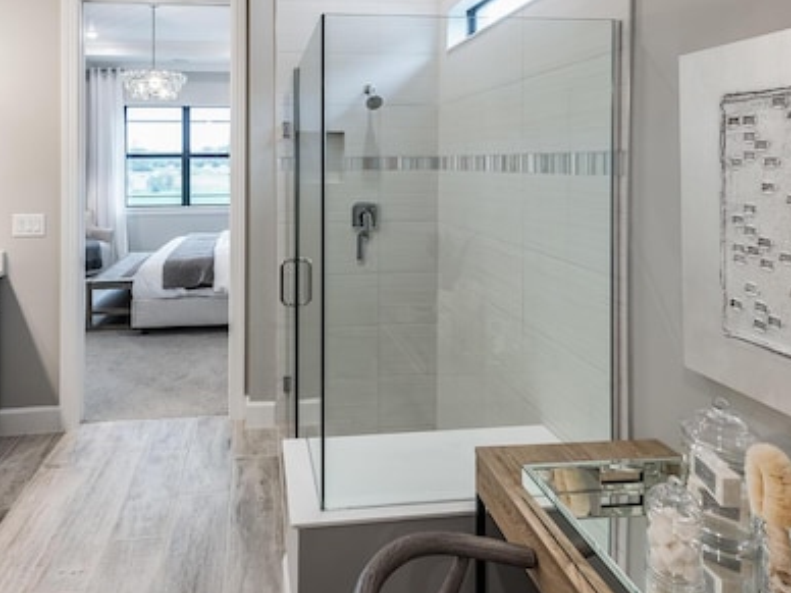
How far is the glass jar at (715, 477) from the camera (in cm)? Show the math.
Endpoints: (720, 400), (720, 552)
Actual size ≈ 27.7 cm
Size in pixels = 552 − 400 = 152 px
Focal length ≈ 600 px
Distance = focal length × actual size ÷ size in pixels = 600 × 27.7 ÷ 152 = 109.3 cm
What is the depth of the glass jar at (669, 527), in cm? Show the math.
Endpoints: (678, 477), (681, 592)
Actual size ≈ 19.4 cm
Size in pixels = √((681 − 678)² + (592 − 477)²) = 115 px
Distance = focal length × actual size ÷ size in pixels = 600 × 19.4 ÷ 115 = 101.2 cm
